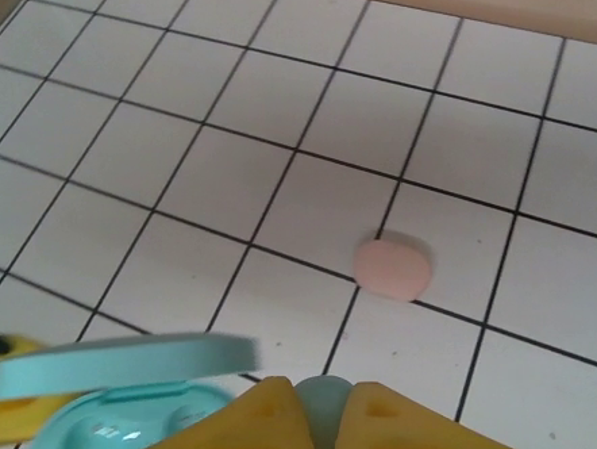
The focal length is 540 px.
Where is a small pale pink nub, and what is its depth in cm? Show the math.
Position in the image: (392, 265)
Edges: (354, 259), (429, 280)
Span in pixels = sqrt((429 - 354)^2 + (280 - 259)^2) = 78 px
Actual span: about 6.2 cm
Distance = focal length * actual span / span in pixels = 540 * 6.2 / 78 = 42.9 cm
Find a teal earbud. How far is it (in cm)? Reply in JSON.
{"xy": [323, 406], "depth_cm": 8.1}
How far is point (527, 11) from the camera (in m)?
0.51
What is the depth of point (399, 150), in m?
0.48
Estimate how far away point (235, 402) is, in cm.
8.2
